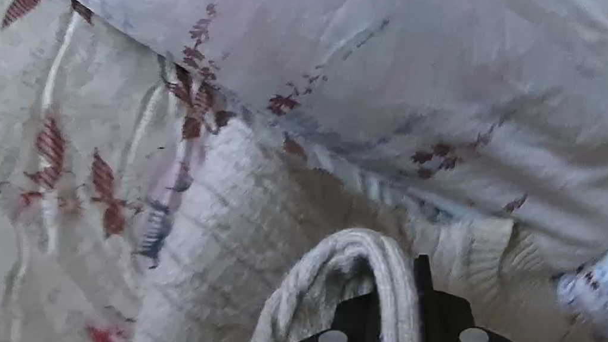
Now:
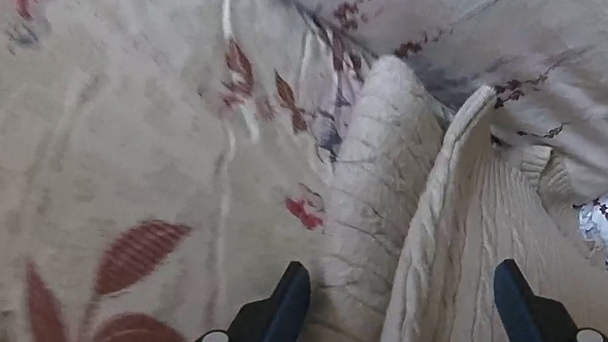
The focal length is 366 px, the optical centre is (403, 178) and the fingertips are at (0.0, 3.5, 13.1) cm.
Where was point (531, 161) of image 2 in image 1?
[487, 238]
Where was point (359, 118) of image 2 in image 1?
[180, 217]
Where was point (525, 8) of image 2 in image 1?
[436, 34]
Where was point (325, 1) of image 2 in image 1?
[169, 46]
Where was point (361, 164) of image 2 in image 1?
[165, 290]
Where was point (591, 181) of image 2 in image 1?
[571, 254]
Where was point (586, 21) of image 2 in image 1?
[547, 49]
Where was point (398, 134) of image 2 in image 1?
[224, 242]
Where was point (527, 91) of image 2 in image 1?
[465, 157]
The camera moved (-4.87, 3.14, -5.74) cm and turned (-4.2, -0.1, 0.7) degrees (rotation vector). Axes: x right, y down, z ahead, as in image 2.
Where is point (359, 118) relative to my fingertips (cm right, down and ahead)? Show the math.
Match in image 1: (180, 217)
Lens distortion: too large to triangulate
Depth by eye ~ 15.4 cm
Right of the camera = (x - centre x) * depth / focal length = (359 - 403) * 15.4 / 366 = -1.9 cm
Down from the camera = (y - centre y) * depth / focal length = (118 - 178) * 15.4 / 366 = -2.5 cm
From the fingertips = (right, down, depth) - fingertips = (-1.9, -2.5, 15.4) - (0.0, 3.5, 13.1) = (-1.9, -6.0, 2.3) cm
Between the fingers? no
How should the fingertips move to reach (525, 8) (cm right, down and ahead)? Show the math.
Match in image 1: (436, 34)
Lens distortion: too large to triangulate
Depth by eye ~ 15.3 cm
Right of the camera ~ 5.8 cm
Down from the camera ~ -8.1 cm
From the fingertips = (right, down, depth) - fingertips = (5.8, -8.1, 15.3) - (0.0, 3.5, 13.1) = (5.8, -11.6, 2.2) cm
Between the fingers? no
